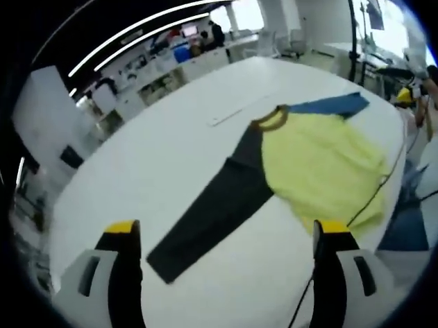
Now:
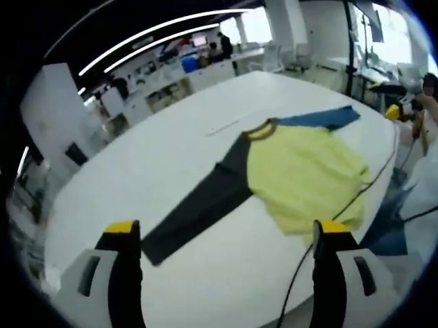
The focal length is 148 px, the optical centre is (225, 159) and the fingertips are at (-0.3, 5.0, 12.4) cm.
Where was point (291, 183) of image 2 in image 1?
[314, 178]
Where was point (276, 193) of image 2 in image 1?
[298, 190]
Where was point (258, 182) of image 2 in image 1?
[277, 179]
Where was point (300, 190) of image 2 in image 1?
[322, 185]
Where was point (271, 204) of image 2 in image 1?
[295, 203]
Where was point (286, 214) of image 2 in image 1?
[311, 213]
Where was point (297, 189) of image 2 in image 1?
[320, 185]
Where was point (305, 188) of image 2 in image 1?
[328, 184]
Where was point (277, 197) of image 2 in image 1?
[299, 194]
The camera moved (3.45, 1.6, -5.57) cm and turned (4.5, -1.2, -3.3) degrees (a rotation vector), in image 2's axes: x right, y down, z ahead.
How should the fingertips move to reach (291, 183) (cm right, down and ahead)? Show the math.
Match in image 1: (314, 178)
Lens distortion: too large to triangulate
Estimated depth ≈ 31.8 cm
Right of the camera ≈ 15.5 cm
Down from the camera ≈ 5.5 cm
From the fingertips = (right, down, depth) - fingertips = (15.5, 5.5, 31.8) - (-0.3, 5.0, 12.4) = (15.8, 0.5, 19.4) cm
Between the fingers? no
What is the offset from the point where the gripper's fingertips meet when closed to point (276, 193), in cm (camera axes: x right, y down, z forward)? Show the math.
Match in image 1: (298, 190)
Lens distortion: too large to triangulate
Estimated depth ≈ 30.9 cm
Right of the camera ≈ 11.4 cm
Down from the camera ≈ 7.4 cm
From the fingertips = (right, down, depth) - fingertips = (11.4, 7.4, 30.9) - (-0.3, 5.0, 12.4) = (11.7, 2.4, 18.5) cm
Between the fingers? no
